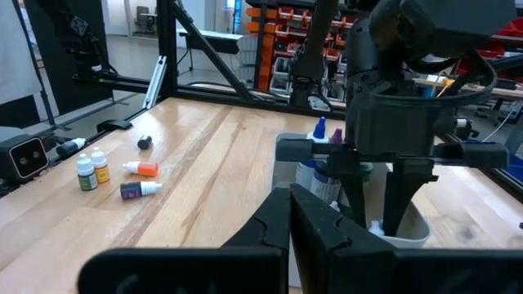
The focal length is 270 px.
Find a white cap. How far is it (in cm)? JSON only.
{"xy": [84, 163], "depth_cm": 32.7}
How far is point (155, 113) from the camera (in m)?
0.604
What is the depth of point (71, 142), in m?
0.419
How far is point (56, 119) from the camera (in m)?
2.361
